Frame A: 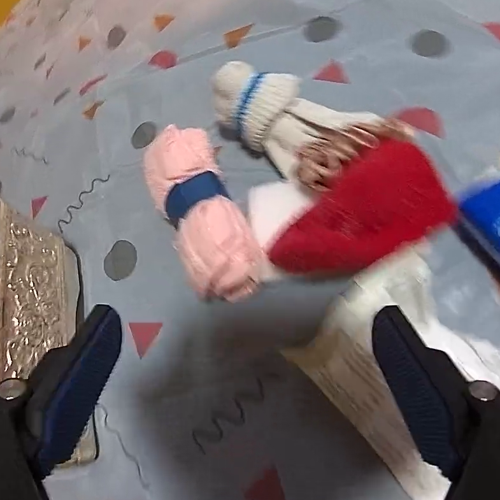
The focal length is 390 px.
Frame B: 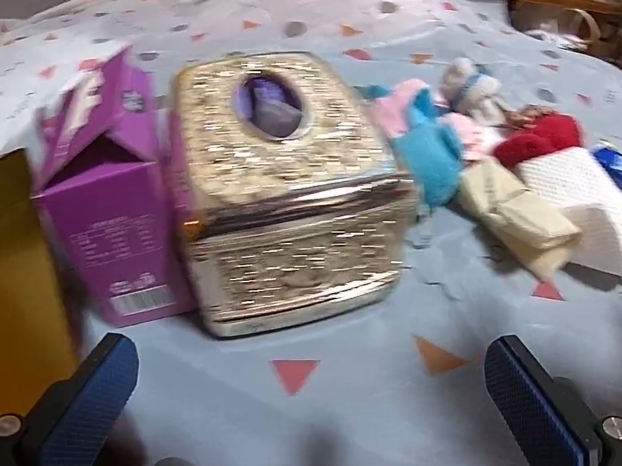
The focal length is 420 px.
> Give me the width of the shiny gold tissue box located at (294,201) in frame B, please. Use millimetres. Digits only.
110
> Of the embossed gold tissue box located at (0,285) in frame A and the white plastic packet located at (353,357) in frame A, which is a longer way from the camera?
embossed gold tissue box
